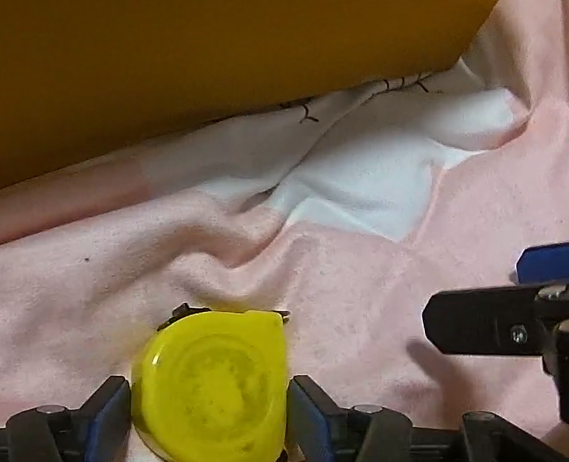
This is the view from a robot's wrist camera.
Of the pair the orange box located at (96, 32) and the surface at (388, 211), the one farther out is the surface at (388, 211).
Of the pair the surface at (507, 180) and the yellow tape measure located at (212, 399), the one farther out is the surface at (507, 180).
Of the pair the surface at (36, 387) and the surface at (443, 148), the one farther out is the surface at (443, 148).
